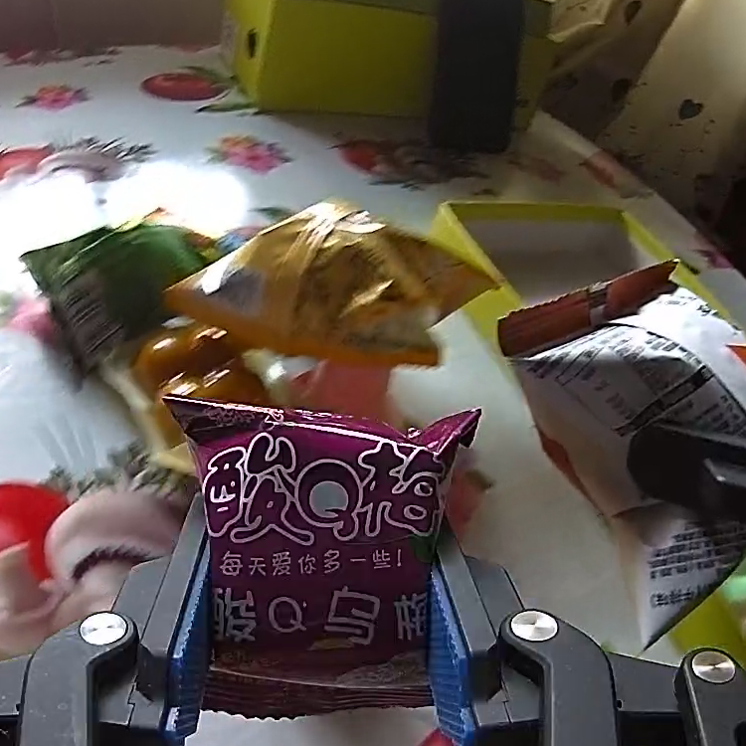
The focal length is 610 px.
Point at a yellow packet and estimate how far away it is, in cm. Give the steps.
Location: (339, 283)
Opposite edges: (299, 354), (364, 212)
Size in the image = sqrt((364 - 299)**2 + (354 - 212)**2) = 156 px
Real size ~ 5.3 cm
Distance from the camera = focal length * real size / size in the image = 610 * 5.3 / 156 = 20.7 cm
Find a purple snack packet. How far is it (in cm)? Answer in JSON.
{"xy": [322, 512], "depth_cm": 9.7}
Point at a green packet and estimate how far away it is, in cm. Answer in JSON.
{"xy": [106, 279], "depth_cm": 23.3}
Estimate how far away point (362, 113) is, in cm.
47.2
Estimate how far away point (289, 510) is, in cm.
9.7
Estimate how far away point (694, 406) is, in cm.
12.2
